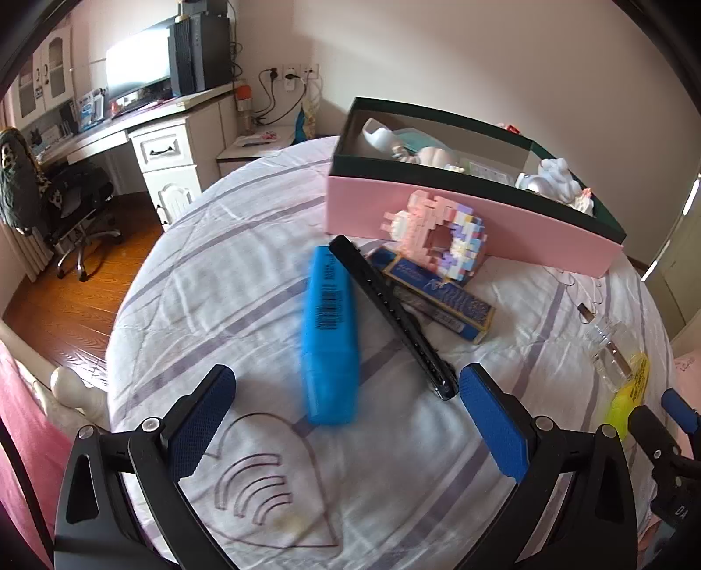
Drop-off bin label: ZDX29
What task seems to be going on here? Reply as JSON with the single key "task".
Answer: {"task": "picking up or sorting small objects on a cloth-covered surface, perhaps into the open box"}
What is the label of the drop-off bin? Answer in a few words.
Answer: ZDX29
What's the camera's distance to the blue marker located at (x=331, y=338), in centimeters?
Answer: 11.4 centimeters or so.
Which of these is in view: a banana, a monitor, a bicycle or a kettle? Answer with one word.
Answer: Monitor
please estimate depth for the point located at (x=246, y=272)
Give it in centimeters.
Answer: It's 15.4 centimeters away.
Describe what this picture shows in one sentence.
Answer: A gripper with dark jaws reaches over a pale, striped cloth holding a few small objects and a pink open box, with a desk and chair in the background.
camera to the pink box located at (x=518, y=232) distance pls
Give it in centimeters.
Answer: That's 16.5 centimeters.
